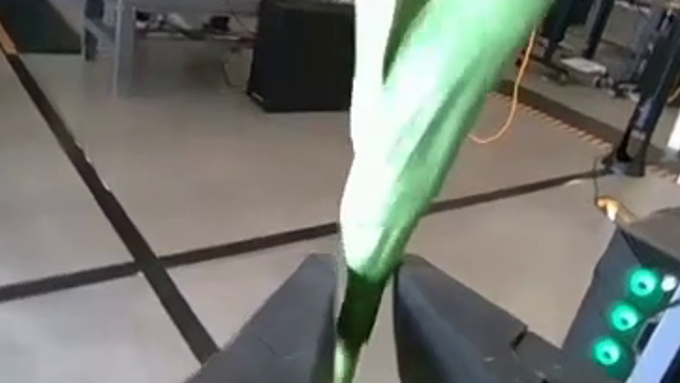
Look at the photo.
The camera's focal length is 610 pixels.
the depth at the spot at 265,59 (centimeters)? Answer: Depth: 328.6 centimeters.
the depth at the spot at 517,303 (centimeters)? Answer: Depth: 219.3 centimeters.
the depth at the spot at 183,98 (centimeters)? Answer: Depth: 322.9 centimeters.
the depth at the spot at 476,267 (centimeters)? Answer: Depth: 235.9 centimeters.
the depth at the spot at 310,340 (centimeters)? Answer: Depth: 7.2 centimeters.
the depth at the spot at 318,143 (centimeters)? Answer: Depth: 306.3 centimeters.
